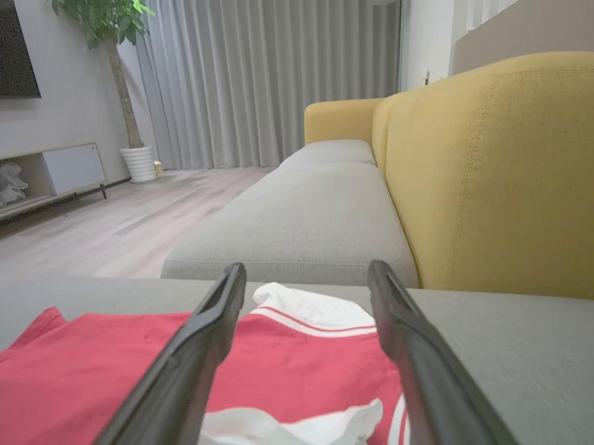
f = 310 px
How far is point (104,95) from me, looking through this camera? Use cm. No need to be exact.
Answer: Approx. 324 cm
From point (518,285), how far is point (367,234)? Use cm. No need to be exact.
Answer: Approx. 29 cm
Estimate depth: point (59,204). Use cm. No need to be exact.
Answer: Approx. 274 cm
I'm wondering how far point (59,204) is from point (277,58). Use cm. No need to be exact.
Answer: Approx. 268 cm
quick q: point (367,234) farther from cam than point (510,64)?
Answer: Yes
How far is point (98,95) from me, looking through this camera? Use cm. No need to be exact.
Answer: Approx. 316 cm
